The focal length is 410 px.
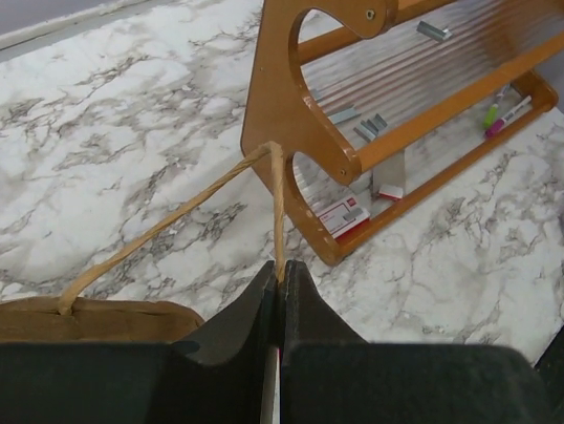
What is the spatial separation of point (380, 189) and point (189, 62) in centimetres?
31.2

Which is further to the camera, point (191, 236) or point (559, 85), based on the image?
point (559, 85)

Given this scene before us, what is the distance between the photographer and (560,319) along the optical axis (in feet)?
1.69

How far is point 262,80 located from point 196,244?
0.637 feet

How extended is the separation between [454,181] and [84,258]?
48.3cm

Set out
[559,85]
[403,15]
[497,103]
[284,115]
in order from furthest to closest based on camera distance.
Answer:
[559,85]
[497,103]
[284,115]
[403,15]

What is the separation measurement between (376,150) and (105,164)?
0.32 metres

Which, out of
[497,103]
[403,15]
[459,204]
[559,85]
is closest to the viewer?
[403,15]

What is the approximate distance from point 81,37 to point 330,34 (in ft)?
1.14

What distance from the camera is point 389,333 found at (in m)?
0.47

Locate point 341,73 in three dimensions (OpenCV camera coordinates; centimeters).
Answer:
(5.9, -13.6, 40.6)

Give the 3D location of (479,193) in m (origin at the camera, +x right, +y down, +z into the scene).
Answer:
(0.284, -0.026, 0.575)

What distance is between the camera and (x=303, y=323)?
0.09 m

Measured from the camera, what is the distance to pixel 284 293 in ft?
0.37

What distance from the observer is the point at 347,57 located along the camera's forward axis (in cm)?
41.7

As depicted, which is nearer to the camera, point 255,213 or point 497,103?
point 255,213

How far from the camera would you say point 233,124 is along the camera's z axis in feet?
1.79

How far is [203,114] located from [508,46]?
388mm

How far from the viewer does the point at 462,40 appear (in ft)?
1.54

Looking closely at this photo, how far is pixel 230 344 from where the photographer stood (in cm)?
7.6

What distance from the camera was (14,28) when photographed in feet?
1.78

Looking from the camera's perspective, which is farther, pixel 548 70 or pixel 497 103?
pixel 548 70

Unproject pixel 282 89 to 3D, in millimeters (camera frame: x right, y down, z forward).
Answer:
(1, -110, 374)
